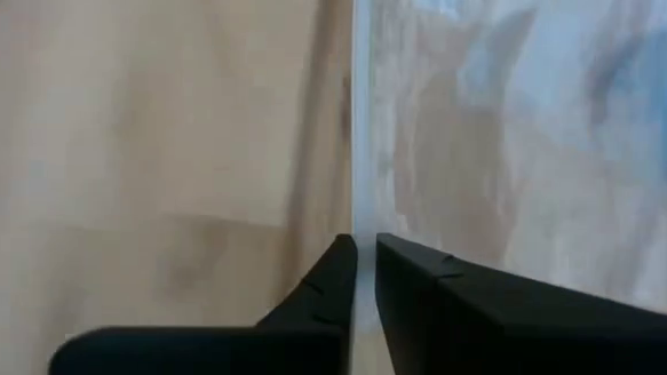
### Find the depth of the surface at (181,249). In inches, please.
Estimated at 5.0 in.

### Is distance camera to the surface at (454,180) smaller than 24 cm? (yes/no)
Yes.

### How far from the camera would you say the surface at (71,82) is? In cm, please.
12.5 cm, roughly.

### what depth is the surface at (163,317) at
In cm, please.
Depth: 12.4 cm.

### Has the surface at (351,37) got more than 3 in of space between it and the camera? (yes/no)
Yes.

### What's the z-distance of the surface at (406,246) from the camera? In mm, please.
The surface at (406,246) sits about 85 mm away.

